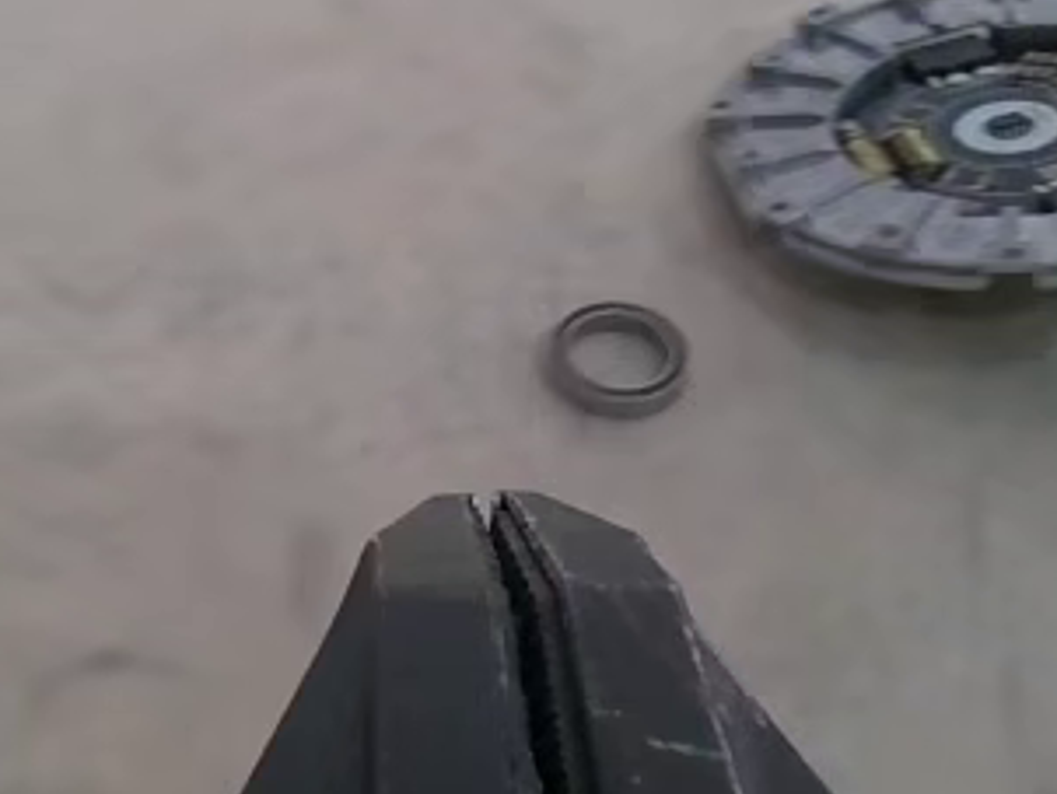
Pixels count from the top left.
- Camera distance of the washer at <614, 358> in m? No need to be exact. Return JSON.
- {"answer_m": 0.19}
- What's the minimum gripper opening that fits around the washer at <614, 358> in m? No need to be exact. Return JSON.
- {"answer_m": 0.02}
